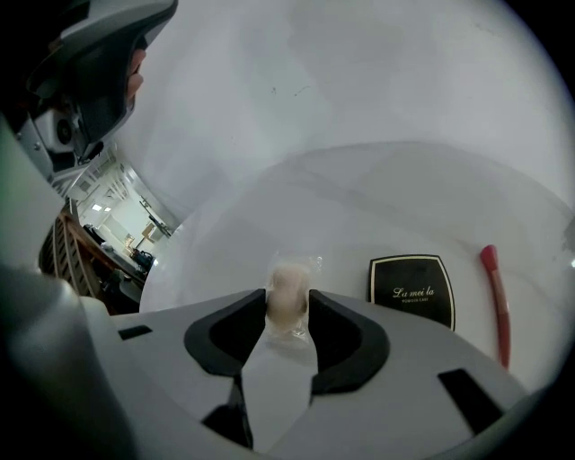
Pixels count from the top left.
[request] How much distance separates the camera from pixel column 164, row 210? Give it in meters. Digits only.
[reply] 1.941
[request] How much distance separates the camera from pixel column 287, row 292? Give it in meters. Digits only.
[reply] 0.098
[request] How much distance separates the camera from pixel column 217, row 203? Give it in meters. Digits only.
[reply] 0.414
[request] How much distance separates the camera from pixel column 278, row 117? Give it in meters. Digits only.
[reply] 0.345
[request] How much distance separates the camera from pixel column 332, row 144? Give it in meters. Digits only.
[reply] 0.350
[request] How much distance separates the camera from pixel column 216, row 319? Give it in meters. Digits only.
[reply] 0.054
